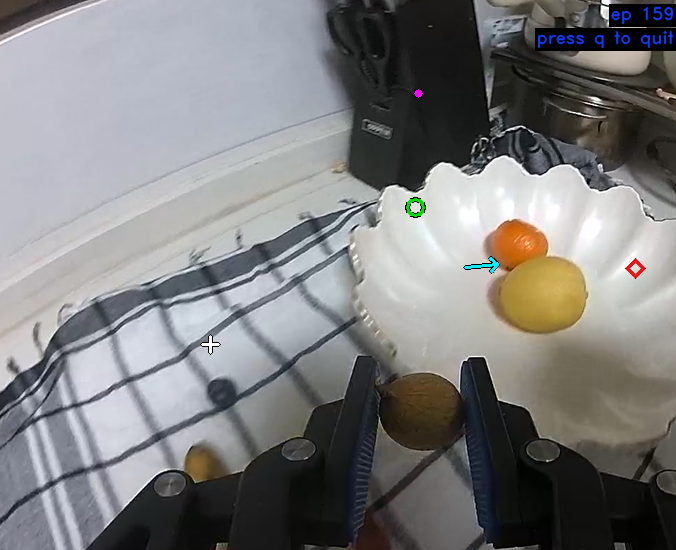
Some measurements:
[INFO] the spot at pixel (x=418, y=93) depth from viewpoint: 0.378 m
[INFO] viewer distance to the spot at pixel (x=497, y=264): 0.349 m
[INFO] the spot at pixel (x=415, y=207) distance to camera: 0.348 m
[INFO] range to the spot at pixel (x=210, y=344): 0.322 m
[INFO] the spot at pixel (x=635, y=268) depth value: 0.308 m
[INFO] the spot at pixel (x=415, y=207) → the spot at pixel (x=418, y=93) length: 0.121 m
